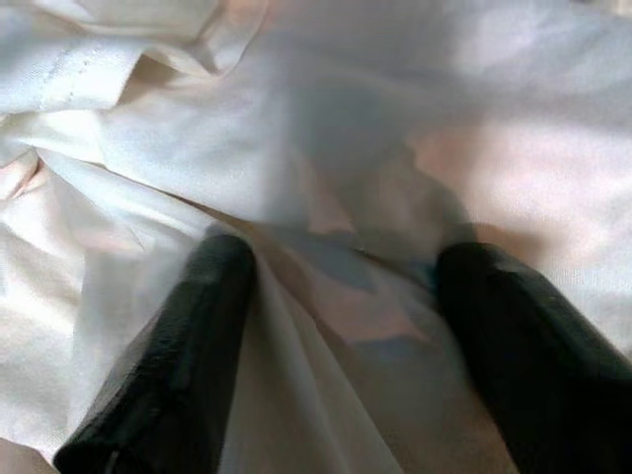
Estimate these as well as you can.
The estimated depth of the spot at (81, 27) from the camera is 10 cm.
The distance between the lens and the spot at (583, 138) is 9 cm.
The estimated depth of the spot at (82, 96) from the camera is 10 cm.
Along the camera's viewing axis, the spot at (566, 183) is 9 cm out.
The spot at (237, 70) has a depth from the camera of 11 cm.
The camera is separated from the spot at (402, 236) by 10 cm.
